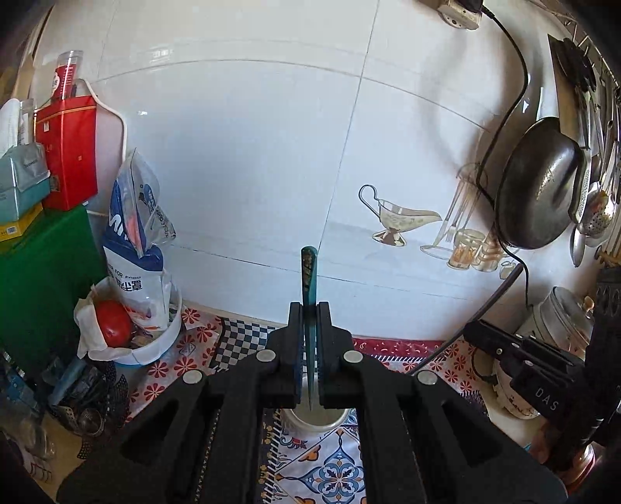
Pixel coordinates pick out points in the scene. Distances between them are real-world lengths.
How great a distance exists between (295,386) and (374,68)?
1.031 ft

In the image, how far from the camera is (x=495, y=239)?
1.074 feet

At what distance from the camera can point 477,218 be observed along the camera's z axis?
0.31 meters

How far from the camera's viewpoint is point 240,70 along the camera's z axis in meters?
0.23

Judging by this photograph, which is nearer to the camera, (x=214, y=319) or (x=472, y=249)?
(x=472, y=249)

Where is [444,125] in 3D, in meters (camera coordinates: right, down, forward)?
(0.176, -0.163, 0.247)

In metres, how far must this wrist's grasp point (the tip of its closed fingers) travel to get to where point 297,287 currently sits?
0.27

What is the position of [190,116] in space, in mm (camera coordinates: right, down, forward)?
(-162, -179, 254)

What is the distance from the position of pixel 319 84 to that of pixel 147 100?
0.25 m

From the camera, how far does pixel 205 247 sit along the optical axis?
1.183 feet

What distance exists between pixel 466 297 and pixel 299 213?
36.4 centimetres

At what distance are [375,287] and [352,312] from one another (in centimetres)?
6.8

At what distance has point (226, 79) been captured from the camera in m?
0.23

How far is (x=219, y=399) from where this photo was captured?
63 mm

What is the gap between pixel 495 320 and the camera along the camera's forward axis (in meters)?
0.43

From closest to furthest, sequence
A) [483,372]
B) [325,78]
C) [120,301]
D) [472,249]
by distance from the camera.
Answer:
[325,78], [120,301], [472,249], [483,372]

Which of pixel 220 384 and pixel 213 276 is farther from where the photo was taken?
pixel 213 276

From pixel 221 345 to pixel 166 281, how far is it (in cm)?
19.1

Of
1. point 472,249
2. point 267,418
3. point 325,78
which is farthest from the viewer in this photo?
point 472,249

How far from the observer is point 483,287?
0.38m

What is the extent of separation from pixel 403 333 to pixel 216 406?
460mm

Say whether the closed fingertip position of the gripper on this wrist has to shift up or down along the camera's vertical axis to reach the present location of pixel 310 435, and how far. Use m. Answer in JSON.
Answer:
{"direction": "down", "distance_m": 0.221}

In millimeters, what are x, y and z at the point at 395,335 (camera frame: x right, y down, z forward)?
(175, 176, 449)

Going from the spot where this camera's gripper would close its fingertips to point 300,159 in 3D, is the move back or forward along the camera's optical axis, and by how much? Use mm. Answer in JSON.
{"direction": "forward", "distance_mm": 156}

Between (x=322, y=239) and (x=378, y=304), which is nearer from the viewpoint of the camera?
(x=322, y=239)

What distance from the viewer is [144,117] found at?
248 mm

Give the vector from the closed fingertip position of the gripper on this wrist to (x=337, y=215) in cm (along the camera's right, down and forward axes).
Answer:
(3.7, -8.2, 19.4)
